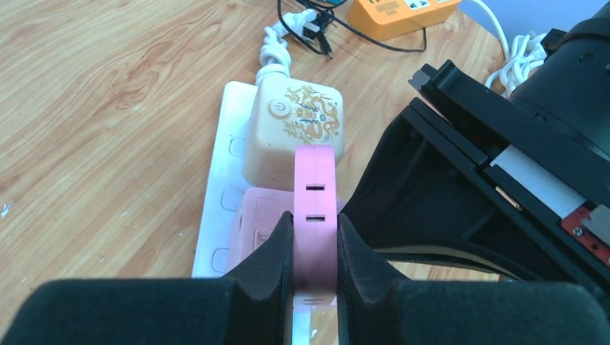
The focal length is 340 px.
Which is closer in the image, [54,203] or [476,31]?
[54,203]

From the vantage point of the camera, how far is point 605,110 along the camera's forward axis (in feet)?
0.31

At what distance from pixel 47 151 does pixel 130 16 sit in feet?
0.47

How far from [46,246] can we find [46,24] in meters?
0.18

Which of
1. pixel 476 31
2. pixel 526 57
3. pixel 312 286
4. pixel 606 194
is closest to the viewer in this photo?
pixel 606 194

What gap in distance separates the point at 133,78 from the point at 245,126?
0.11 metres

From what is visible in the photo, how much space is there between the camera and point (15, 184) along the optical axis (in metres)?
0.23

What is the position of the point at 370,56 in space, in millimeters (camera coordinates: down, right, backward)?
(-131, 74, -388)

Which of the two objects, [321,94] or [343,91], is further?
[343,91]

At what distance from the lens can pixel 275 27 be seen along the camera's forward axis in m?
0.34

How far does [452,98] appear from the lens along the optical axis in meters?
0.12

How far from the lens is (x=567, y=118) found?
0.327 feet

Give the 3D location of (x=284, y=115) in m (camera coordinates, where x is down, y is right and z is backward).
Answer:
(-0.035, -0.012, -0.210)

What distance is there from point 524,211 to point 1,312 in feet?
0.89

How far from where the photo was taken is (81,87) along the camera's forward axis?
27.3 centimetres

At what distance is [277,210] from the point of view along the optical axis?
179mm

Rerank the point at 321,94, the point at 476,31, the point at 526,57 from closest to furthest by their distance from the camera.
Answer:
1. the point at 321,94
2. the point at 526,57
3. the point at 476,31

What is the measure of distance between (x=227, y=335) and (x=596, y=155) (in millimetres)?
98

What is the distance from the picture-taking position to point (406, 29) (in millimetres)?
408

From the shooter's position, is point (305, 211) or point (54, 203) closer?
point (305, 211)

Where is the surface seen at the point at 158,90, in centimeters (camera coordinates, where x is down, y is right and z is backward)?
(-6.9, -12.2, -29.1)

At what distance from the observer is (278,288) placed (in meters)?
0.07

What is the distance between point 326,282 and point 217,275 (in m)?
0.12
